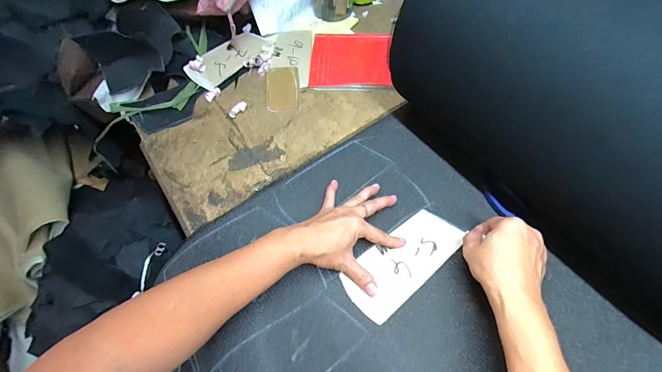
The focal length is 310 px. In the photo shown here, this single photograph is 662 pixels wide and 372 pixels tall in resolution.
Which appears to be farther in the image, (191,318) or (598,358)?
(598,358)

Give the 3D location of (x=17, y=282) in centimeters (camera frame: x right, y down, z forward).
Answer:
(-68.8, 21.2, 68.1)

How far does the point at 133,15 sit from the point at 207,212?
37.0 cm

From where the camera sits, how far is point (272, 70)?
0.562 m

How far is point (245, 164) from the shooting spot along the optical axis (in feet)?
1.533

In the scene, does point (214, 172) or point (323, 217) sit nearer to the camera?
point (323, 217)

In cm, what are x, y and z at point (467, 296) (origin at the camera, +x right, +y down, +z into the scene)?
(15.7, 12.8, 35.9)

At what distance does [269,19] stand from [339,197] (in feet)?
1.339

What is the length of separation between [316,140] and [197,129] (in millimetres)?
199

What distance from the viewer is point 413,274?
1.222ft

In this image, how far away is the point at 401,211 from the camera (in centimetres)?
41.7

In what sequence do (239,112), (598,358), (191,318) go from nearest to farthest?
(191,318) → (598,358) → (239,112)

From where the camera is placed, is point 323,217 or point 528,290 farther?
point 323,217

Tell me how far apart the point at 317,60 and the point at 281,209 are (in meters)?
0.299

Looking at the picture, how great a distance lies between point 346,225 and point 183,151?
29.8 centimetres

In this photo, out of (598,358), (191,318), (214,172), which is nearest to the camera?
(191,318)

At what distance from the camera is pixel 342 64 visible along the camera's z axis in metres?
0.558

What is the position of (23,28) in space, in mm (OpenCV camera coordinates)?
(-484, -247, 488)

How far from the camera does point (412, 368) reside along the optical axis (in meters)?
0.326

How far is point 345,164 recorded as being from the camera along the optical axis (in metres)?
0.461

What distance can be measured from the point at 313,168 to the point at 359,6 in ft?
1.383

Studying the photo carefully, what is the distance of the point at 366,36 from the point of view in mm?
603

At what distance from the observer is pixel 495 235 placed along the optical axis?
315 millimetres
